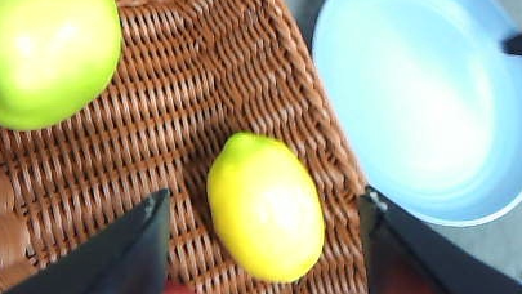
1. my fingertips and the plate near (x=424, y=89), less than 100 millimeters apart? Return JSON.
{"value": false}
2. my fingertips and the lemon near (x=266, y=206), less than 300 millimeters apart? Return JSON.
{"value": true}
